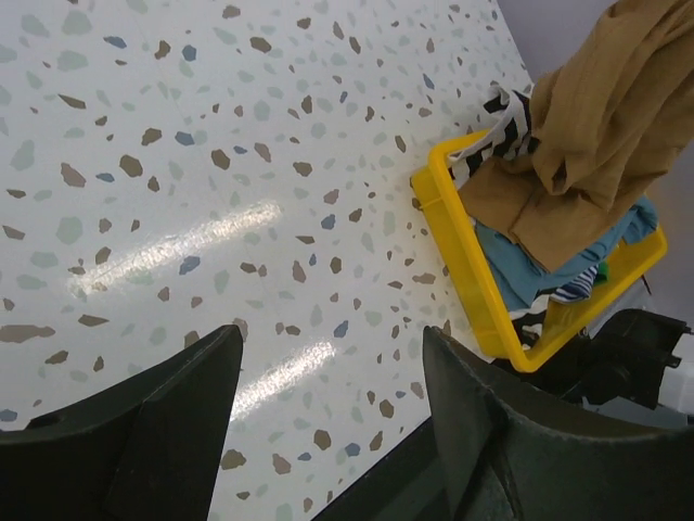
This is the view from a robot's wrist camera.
What is the lateral distance, with direction, from the gripper tips to the tan cloth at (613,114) in centimetres? Tell me briefly.

About 22.1 centimetres right.

How much do the fingers need to go left or right to get in line with the yellow bin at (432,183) in centimetres? Tell me briefly.

Roughly 9.1 centimetres right for the yellow bin.

Give the along-axis distance from the fingertip plane to the tan cloth. [centimetres] Tell me briefly.

Approximately 23.6 centimetres.

